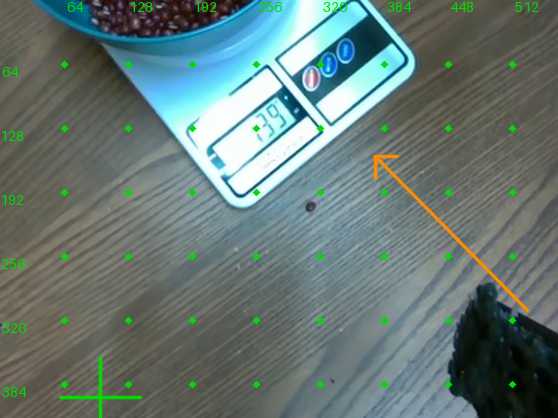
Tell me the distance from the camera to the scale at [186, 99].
That's 31.1 centimetres.
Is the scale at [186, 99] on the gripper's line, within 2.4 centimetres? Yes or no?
no
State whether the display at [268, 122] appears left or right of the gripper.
Right, no doubt.
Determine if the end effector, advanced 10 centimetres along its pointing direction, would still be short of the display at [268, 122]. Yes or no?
yes
